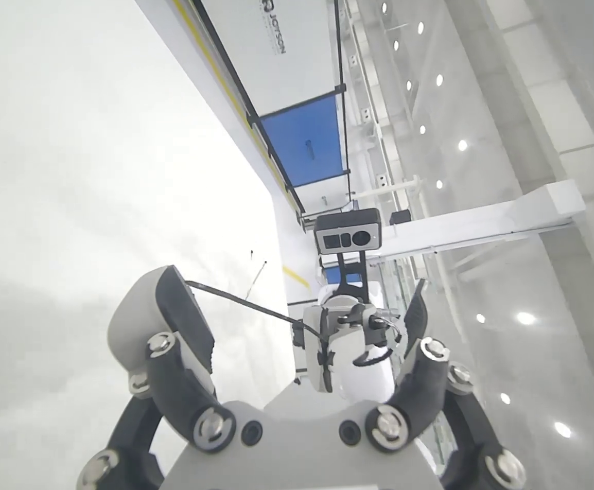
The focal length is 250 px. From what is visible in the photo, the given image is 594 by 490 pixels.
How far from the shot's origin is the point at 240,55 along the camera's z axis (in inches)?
86.67

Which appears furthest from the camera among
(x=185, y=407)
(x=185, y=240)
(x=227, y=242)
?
(x=227, y=242)

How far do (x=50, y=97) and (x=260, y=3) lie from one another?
2398 mm

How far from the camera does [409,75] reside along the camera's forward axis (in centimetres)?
542.3

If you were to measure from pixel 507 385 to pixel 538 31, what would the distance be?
5.43 meters

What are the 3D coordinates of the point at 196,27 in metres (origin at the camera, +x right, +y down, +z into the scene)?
(-0.800, -1.718, 2.006)

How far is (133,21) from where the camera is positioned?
0.32 m

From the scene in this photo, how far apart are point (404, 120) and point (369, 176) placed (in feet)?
4.78

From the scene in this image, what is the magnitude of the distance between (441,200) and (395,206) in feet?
3.11

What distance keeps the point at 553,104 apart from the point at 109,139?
509.0 centimetres

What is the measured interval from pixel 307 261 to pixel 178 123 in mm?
3666

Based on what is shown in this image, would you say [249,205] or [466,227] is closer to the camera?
[249,205]

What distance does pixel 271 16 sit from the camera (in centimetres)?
196.9

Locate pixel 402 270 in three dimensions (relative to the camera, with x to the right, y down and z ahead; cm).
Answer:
(256.6, 63.4, 552.1)

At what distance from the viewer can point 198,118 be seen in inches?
17.15

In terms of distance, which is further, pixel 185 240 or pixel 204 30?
pixel 204 30

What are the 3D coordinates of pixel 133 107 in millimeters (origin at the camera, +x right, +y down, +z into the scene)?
(-192, -160, 290)

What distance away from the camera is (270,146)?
301.4 centimetres

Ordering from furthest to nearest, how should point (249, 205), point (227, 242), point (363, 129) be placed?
point (363, 129) → point (249, 205) → point (227, 242)

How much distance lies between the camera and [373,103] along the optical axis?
558.3 cm

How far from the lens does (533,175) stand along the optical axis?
3.48 m

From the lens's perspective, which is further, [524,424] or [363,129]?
[363,129]

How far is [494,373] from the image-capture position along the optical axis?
12.460ft
